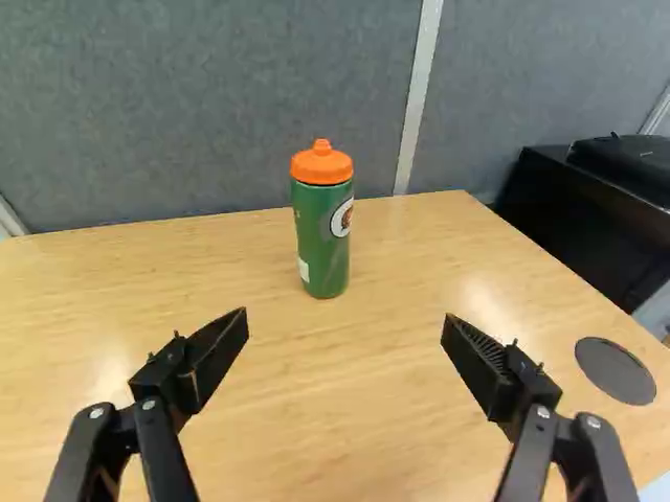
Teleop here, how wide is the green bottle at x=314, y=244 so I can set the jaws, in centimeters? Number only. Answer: 6.7
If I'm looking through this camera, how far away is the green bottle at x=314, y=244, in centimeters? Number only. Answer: 30.8
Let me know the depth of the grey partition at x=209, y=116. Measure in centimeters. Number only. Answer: 45.8
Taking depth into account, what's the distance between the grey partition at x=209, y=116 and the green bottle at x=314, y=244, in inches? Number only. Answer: 14.2
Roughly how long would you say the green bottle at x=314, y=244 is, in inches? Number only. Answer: 8.3
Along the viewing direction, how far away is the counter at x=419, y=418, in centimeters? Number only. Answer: 25.6
